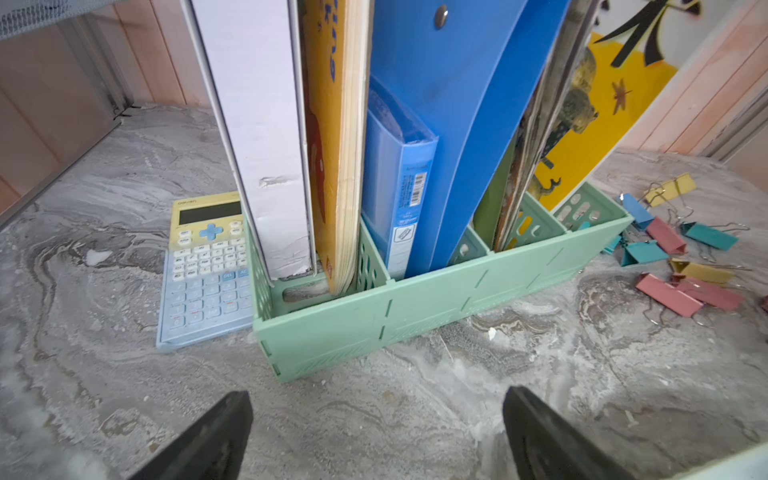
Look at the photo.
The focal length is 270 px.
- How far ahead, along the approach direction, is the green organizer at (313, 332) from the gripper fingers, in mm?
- 63 mm.
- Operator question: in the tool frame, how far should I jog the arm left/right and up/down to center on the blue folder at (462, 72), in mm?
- 36 mm right and 98 mm up.
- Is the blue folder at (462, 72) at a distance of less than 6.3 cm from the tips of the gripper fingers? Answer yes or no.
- No.
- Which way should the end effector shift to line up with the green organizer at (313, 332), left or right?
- Left.
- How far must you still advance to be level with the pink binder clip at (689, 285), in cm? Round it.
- 19 cm.
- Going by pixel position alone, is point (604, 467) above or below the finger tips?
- Below.
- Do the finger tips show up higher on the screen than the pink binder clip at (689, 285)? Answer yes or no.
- No.
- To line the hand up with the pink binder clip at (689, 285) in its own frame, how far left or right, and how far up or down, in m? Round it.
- 0.35 m right and 0.09 m down.
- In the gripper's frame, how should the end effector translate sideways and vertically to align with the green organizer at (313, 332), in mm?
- 39 mm left and 32 mm down.
